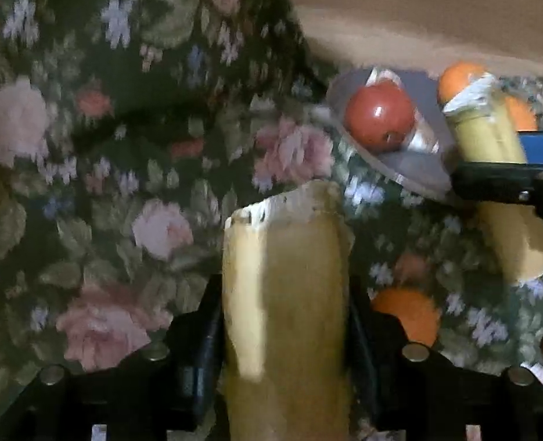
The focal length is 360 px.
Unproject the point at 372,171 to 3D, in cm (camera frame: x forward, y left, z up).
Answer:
(24.6, -7.2, 3.5)

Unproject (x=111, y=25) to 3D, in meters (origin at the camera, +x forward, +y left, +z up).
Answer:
(0.173, 0.097, 0.113)

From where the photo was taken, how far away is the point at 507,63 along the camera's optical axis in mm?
391

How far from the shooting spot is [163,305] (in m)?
0.163

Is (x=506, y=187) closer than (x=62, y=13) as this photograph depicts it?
Yes

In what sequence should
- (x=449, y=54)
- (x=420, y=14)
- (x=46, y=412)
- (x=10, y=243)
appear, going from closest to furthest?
1. (x=46, y=412)
2. (x=10, y=243)
3. (x=420, y=14)
4. (x=449, y=54)

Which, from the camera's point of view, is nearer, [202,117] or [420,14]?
[202,117]

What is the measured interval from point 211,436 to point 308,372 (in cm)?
6.6

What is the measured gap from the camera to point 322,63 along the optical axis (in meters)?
0.340

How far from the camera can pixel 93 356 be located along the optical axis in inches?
5.40

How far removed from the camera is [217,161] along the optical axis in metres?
0.231

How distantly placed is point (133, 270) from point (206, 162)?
88 millimetres

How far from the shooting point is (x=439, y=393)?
0.200 ft

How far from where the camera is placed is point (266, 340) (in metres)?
0.090

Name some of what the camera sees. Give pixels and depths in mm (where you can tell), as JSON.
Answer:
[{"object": "dark plate", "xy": [409, 171]}, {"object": "floral cloth", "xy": [101, 121], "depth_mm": 199}]

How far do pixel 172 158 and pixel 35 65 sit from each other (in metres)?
0.109

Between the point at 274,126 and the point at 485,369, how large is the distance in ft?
0.705

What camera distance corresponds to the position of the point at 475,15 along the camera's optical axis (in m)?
0.331
